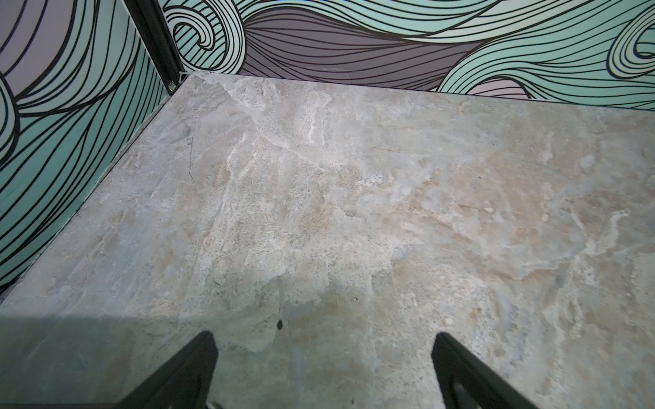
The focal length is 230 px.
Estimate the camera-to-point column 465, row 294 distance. 0.182m
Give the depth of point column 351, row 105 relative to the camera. 0.339m
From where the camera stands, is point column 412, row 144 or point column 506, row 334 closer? Point column 506, row 334
